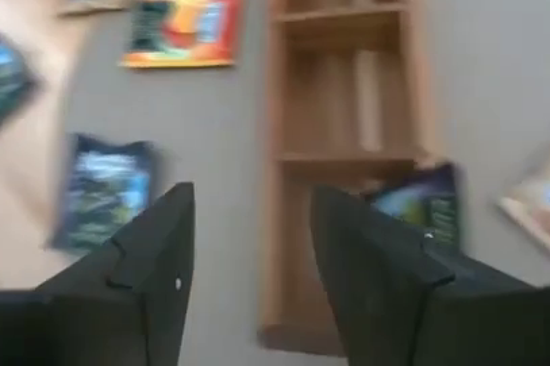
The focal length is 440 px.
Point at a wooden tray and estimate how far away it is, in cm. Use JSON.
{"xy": [349, 131], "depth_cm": 24.2}
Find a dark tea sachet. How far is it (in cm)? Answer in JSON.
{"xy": [108, 176], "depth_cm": 27.3}
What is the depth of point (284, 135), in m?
0.25
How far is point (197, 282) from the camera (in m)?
0.25
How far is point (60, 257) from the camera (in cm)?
27.6
